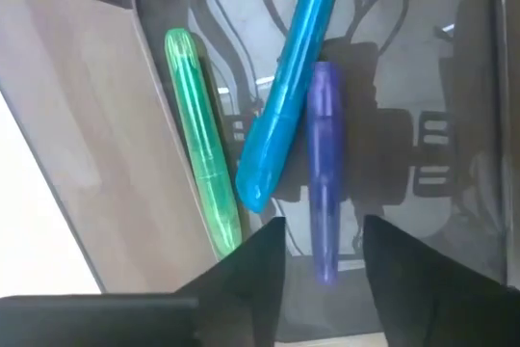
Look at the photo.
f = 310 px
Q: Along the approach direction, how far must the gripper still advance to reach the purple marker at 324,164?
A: 0.6 cm
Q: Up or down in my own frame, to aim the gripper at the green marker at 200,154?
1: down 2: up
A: 2
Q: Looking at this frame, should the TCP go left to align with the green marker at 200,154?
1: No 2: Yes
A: 2
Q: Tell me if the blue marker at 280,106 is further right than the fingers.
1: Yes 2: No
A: 2
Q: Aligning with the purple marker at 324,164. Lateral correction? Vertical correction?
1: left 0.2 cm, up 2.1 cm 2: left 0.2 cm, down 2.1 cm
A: 1
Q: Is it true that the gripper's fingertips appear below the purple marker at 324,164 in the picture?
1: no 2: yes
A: 2
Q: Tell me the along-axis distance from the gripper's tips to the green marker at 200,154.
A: 1.3 cm
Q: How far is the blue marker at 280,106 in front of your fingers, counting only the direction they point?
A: 1.0 cm
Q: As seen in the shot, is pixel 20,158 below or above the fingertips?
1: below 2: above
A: 2
